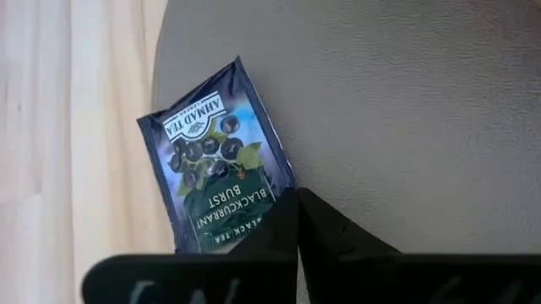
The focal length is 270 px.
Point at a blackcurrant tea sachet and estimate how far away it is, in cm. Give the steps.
Position in the image: (224, 174)
Edges: (160, 187), (276, 134)
Size in pixels = √((276 − 160)² + (187 − 134)²) = 128 px
True size ≈ 5.8 cm
Distance from the camera = focal length × true size / size in pixels = 270 × 5.8 / 128 = 12.2 cm
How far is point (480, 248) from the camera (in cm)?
9.6
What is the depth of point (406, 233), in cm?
10.3
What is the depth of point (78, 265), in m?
0.14
